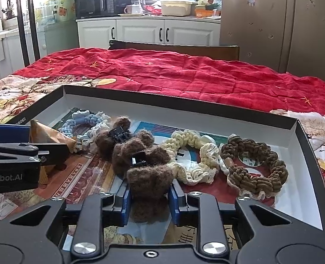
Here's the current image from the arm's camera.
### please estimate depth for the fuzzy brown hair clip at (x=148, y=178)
0.13 m.

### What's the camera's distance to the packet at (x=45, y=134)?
0.18 m.

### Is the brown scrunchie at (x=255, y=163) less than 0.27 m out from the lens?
Yes.

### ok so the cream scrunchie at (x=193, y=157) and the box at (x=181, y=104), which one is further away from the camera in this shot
The box.

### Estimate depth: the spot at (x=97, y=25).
1.80 m.

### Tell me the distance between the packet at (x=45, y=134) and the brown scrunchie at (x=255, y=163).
0.20 m.

